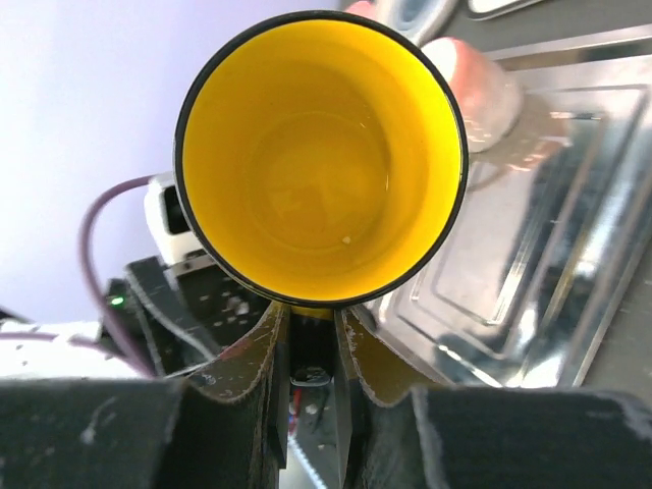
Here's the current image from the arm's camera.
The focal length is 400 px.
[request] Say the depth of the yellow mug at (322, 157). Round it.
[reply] ~15 cm
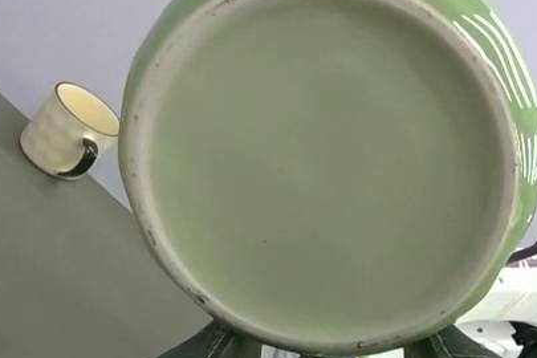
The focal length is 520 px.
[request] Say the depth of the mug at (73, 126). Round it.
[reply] ~59 cm
